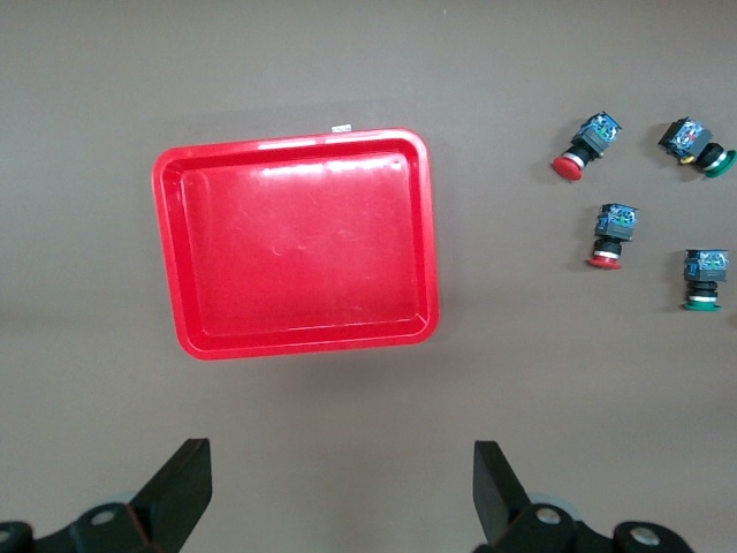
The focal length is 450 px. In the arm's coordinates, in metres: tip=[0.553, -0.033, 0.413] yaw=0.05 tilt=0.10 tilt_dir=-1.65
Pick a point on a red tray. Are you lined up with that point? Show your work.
Red tray: at (294, 139)
Going straight down, the gripper lands at: (368, 267)
Gap right in the image ≈ -0.084 m
Gap up in the image ≈ 0.158 m
Image right, in the arm's axes = (cos(yaw), sin(yaw)) = (cos(0.05), sin(0.05)) = (0.999, 0.050)
Image up, in the arm's axes = (-sin(yaw), cos(yaw)) = (-0.050, 0.999)
Move = gap right × image right + gap up × image up = -0.084 × (0.999, 0.050) + 0.158 × (-0.050, 0.999) = (-0.092, 0.154) m
Target = tip + move = (0.553, -0.033) + (-0.092, 0.154) = (0.461, 0.121) m
Distance to move = √((-0.092)² + 0.154²) = 0.179 m
Lined up (within 0.02 m)? 0.179 ≥ 0.02, so no
